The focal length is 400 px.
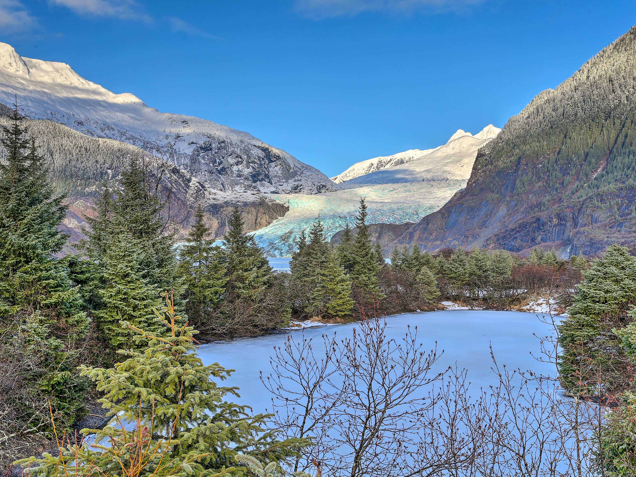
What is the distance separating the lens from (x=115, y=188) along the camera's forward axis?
862 inches

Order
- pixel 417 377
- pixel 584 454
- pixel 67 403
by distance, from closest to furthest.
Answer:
pixel 584 454, pixel 67 403, pixel 417 377

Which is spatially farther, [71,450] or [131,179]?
[131,179]

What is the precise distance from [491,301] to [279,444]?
51179 millimetres

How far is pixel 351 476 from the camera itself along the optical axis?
16.8 ft

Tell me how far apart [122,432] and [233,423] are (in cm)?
99

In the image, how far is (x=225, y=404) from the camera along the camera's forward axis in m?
3.86

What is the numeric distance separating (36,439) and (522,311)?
46680 mm

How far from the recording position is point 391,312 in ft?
129

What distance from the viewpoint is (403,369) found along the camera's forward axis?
5947 mm

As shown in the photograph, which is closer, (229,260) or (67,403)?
(67,403)

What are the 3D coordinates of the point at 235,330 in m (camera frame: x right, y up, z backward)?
(-5.38, -6.01, -25.62)

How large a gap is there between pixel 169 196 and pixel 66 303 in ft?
38.6

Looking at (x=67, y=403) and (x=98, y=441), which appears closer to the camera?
(x=98, y=441)

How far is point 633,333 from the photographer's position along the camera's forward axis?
19.6 feet

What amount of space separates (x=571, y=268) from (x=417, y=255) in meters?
19.4

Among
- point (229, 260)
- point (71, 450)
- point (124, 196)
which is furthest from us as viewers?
point (229, 260)

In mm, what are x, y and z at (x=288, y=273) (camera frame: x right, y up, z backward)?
(-2680, -3212, -36281)

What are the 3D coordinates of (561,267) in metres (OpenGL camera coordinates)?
(33.48, -4.10, -54.63)

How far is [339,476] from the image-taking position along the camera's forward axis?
5.42m

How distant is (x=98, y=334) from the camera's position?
44.9 ft

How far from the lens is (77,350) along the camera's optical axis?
9660mm

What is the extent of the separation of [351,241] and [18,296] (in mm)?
33556
